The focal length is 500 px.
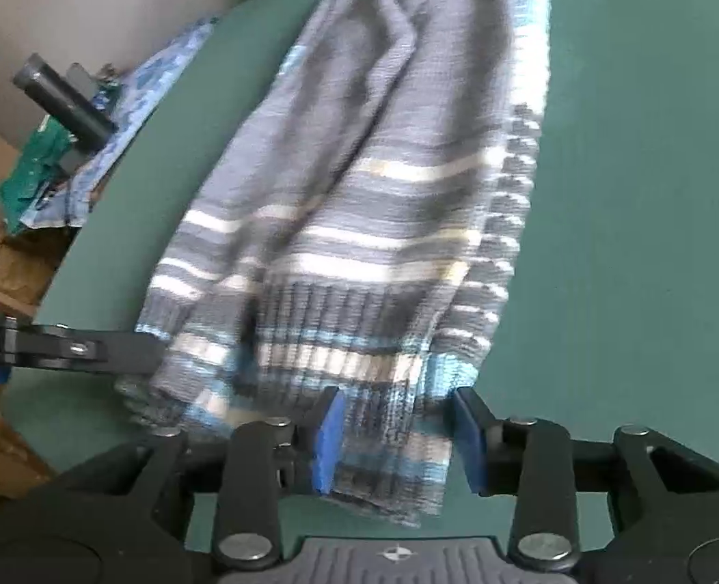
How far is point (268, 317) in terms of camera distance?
0.200 metres

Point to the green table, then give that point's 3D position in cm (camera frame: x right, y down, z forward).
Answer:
[707, 171], at (12.7, -4.3, 14.9)

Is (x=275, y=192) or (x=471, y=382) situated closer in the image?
(x=471, y=382)

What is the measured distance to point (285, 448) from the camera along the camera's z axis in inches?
3.42

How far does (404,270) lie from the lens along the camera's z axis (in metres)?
0.183

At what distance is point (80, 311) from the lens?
15.90 inches

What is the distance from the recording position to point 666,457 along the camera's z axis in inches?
2.79

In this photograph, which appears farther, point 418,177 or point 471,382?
point 418,177

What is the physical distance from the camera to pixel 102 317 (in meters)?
0.368

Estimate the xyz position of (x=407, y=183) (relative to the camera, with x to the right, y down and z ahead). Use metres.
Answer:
(0.020, -0.045, 0.207)

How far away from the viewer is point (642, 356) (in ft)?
0.449

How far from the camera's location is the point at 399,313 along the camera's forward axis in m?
0.174

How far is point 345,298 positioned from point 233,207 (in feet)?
0.461

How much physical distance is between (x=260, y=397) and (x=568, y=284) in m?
0.125

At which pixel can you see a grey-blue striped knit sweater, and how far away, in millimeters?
(399, 138), 223 millimeters

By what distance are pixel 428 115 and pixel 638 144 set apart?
97 mm

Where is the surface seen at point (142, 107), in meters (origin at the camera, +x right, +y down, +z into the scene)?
(-0.352, -0.290, 0.719)

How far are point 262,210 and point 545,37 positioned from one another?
179 mm

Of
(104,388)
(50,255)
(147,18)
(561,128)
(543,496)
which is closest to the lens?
(543,496)
